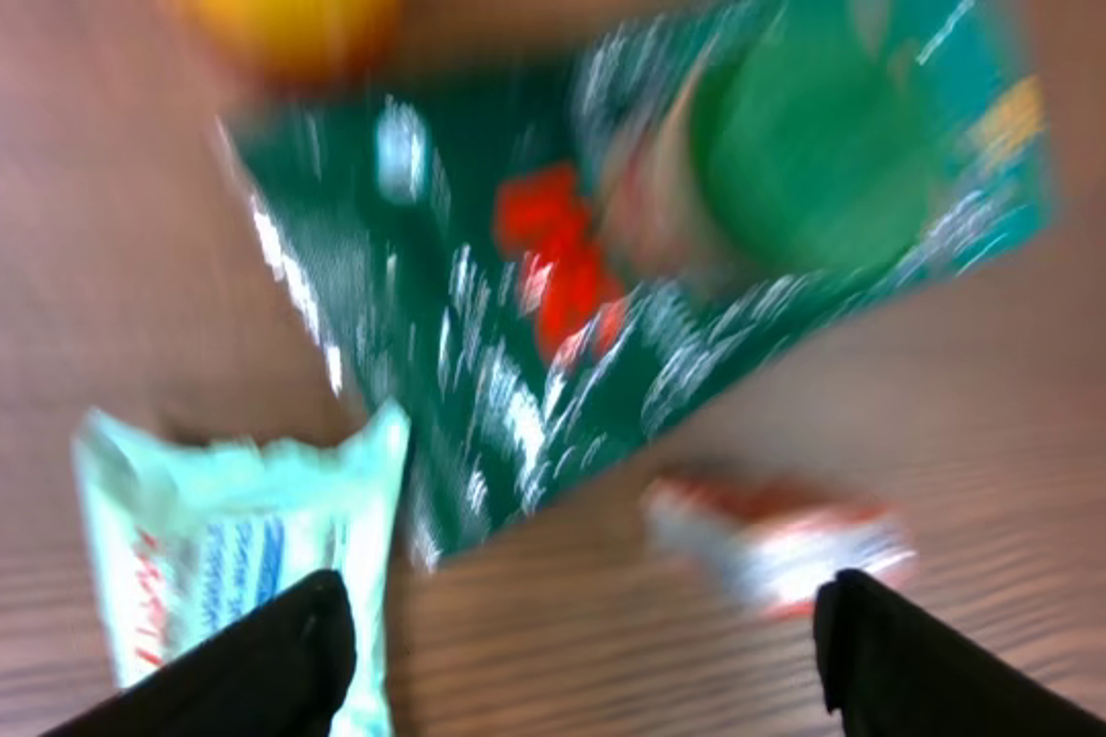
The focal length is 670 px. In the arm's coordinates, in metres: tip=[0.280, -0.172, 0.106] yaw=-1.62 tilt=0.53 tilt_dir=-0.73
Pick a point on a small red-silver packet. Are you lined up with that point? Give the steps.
Small red-silver packet: pixel (771, 535)
Where the gripper would land: (466, 467)
Offset right in the picture ≈ 0.078 m
Offset up in the picture ≈ -0.016 m
Picture right, in the arm's axes = (cos(yaw), sin(yaw)) = (cos(-1.62), sin(-1.62)) = (-0.049, -0.999)
Picture up, in the arm's axes = (-sin(yaw), cos(yaw)) = (0.999, -0.049)
Move = offset right × picture right + offset up × picture up = 0.078 × (-0.049, -0.999) + (-0.016) × (0.999, -0.049) = (-0.020, -0.077) m
New position = tip + move = (0.280, -0.172) + (-0.020, -0.077) = (0.260, -0.249) m
Length of the move = √((-0.020)² + (-0.077)²) = 0.080 m
Lined up (within 0.02 m)? 0.080 ≥ 0.02, so no
